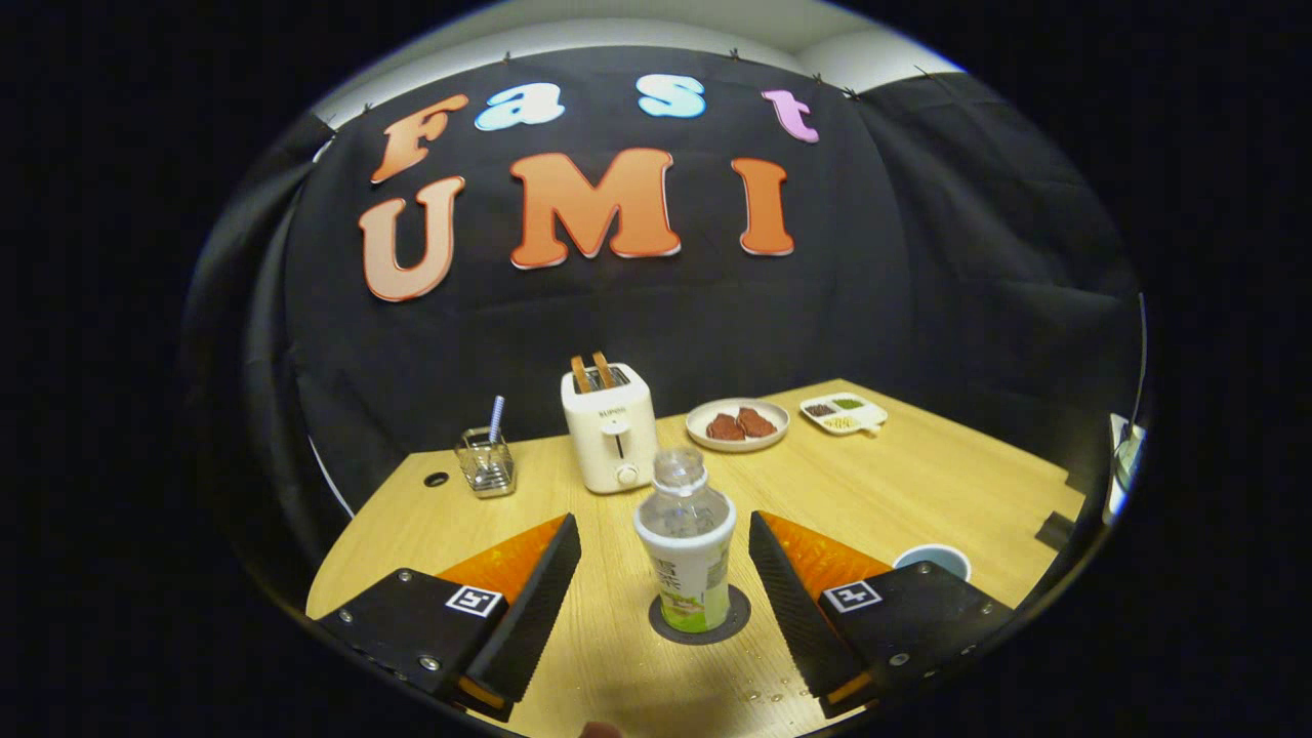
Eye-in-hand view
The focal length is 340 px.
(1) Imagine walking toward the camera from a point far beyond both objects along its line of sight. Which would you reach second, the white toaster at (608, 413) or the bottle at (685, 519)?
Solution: The bottle.
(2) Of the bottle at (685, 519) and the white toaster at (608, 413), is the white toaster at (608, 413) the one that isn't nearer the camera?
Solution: Yes.
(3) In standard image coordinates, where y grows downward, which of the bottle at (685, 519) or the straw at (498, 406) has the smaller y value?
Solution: The straw.
